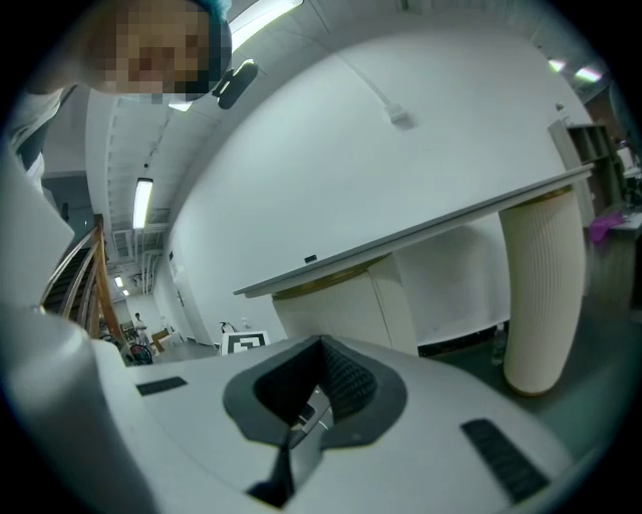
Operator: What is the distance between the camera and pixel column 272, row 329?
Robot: It's roughly 116.9 cm from the lens.
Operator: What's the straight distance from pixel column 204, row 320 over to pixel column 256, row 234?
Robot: My estimate is 182.9 cm.
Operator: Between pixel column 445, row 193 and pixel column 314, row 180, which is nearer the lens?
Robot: The nearer one is pixel column 445, row 193.
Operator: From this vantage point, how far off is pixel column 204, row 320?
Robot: Roughly 181.1 cm.
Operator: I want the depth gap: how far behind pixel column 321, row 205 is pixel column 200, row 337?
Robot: Estimated 123.7 cm.
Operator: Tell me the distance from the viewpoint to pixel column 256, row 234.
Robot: It's about 107.6 cm away.
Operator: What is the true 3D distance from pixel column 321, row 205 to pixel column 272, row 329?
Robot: approx 105.0 cm
